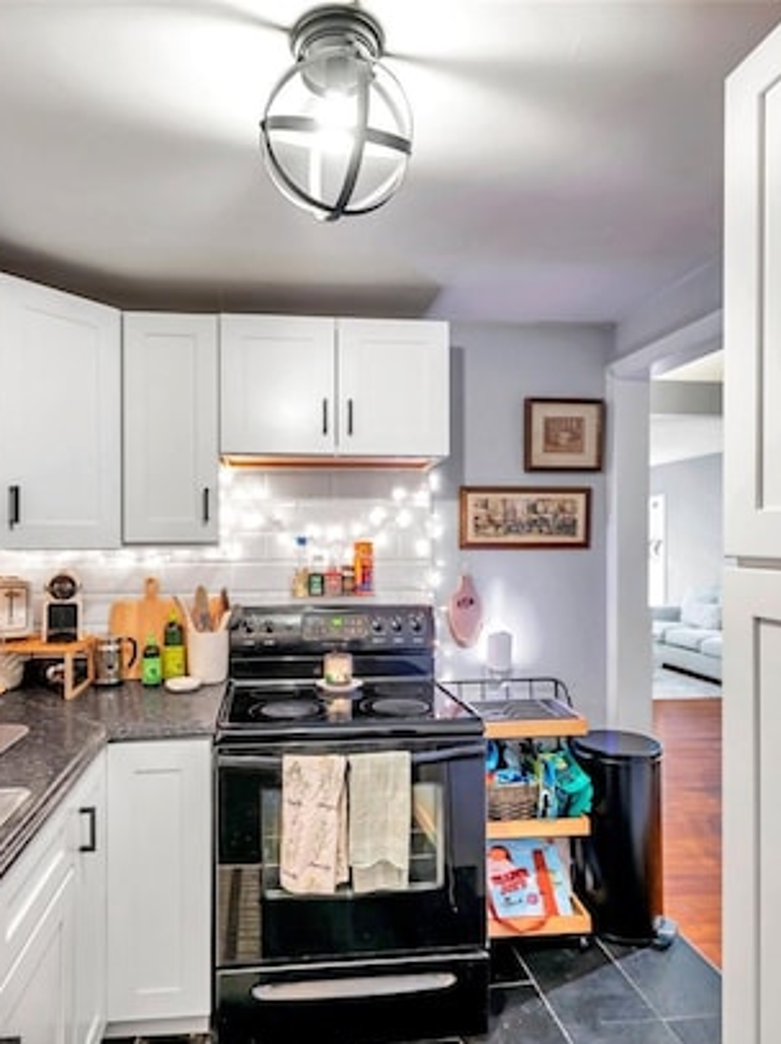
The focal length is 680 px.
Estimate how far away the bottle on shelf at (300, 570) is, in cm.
272.5
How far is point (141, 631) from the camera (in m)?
2.514
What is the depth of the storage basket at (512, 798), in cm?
240.6
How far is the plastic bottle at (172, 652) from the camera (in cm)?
244.5
